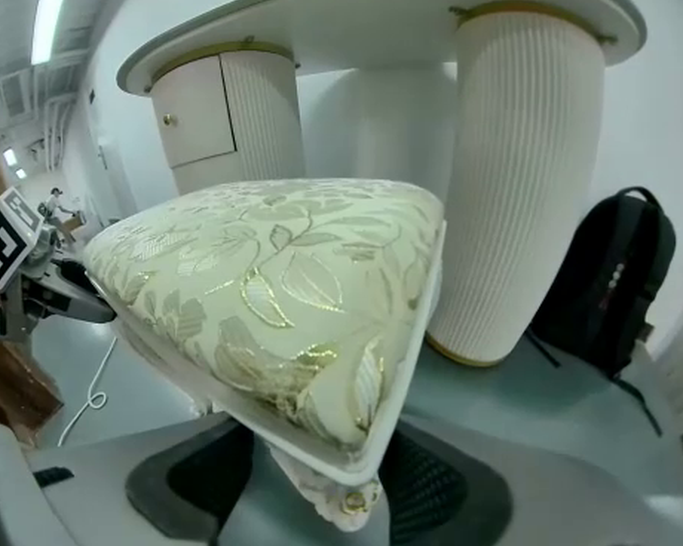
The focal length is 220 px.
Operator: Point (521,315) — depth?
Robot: Roughly 413mm.
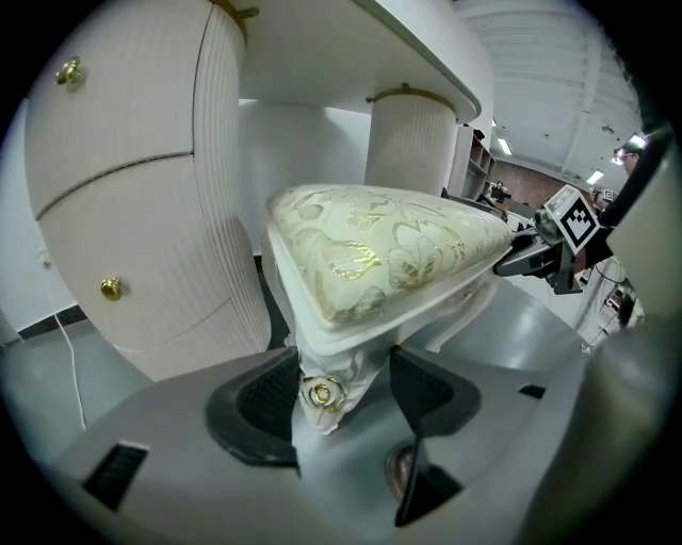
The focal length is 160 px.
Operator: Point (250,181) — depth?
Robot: Roughly 532mm.
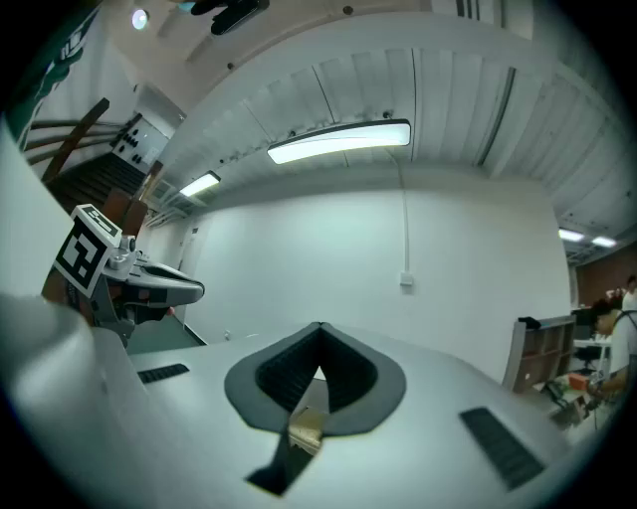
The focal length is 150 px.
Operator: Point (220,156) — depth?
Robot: Roughly 1598mm.
